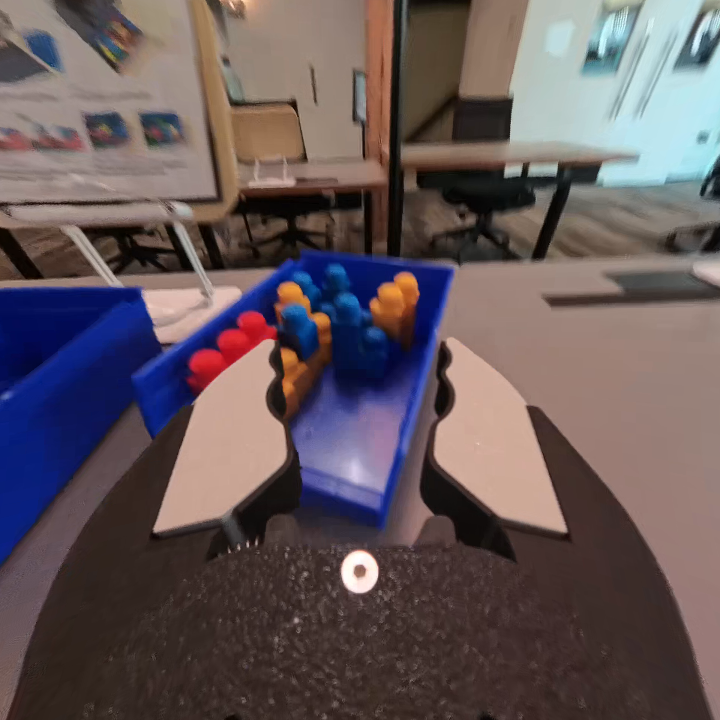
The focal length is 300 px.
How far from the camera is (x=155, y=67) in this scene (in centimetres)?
32.7

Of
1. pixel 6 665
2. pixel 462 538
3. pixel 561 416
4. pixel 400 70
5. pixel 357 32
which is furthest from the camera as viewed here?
pixel 357 32

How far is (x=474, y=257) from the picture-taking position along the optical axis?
241.0cm

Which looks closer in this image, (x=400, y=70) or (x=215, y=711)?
(x=215, y=711)

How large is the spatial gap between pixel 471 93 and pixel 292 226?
14.570 feet

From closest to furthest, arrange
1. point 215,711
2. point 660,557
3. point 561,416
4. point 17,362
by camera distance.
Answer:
point 215,711
point 660,557
point 561,416
point 17,362

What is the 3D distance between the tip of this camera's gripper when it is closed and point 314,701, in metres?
0.12

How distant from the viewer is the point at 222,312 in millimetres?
301

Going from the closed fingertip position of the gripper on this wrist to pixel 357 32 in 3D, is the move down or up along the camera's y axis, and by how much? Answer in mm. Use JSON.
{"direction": "up", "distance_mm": 5413}

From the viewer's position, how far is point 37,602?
0.684 ft

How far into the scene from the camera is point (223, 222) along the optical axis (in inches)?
90.96

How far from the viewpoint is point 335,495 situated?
0.683ft

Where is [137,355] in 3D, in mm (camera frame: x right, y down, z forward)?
(-256, -5, 347)

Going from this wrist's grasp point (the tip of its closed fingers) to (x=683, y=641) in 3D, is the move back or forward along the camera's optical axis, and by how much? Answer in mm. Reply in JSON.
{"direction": "back", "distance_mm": 99}

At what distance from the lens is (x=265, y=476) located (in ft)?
0.23

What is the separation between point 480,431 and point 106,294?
1.422 ft

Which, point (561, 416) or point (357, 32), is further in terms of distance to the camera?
point (357, 32)

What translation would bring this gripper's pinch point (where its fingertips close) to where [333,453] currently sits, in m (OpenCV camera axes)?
(-0.026, 0.098, 0.147)

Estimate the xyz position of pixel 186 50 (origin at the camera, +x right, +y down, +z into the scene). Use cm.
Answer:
(-18.5, -33.2, 32.3)

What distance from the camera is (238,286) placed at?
1.879 feet

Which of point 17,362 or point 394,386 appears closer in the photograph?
point 394,386

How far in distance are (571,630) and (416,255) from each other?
2.63 metres

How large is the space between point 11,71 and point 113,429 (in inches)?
15.79

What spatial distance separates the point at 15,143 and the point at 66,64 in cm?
10.8

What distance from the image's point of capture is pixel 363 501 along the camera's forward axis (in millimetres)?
203

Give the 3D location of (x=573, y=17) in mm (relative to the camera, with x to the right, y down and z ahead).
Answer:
(2302, -3698, 3261)

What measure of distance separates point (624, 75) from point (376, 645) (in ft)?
19.13
